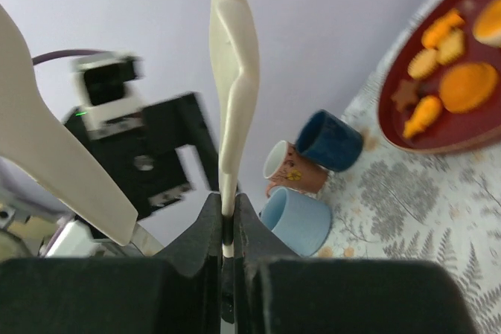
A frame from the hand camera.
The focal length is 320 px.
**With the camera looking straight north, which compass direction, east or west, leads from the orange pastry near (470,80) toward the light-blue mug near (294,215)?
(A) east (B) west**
(B)

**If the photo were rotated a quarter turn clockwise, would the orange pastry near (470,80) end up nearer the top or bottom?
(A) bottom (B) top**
(A)

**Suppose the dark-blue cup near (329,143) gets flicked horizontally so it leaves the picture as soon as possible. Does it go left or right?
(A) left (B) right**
(B)

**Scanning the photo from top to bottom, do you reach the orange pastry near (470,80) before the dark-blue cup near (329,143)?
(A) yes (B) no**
(A)

